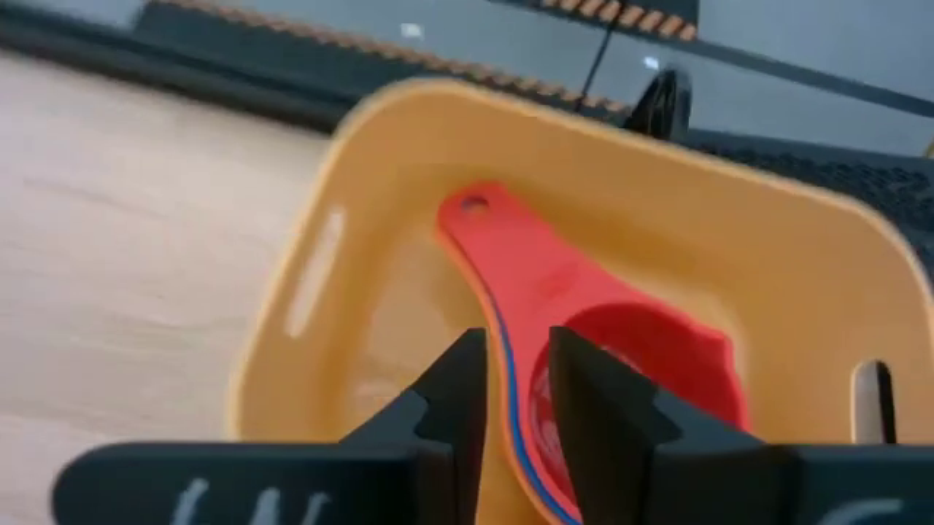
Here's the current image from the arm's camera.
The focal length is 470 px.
Measured left/right from the fingertips, the basket located at (x=365, y=190) sits 5 cm left.
Viewed through the wrist-mounted camera, the basket located at (x=365, y=190) is displaced vertically from the gripper's boresight by 2 cm up.
In the pointing direction, the distance still to close between the jaws and the basket located at (x=365, y=190) is 8 cm.
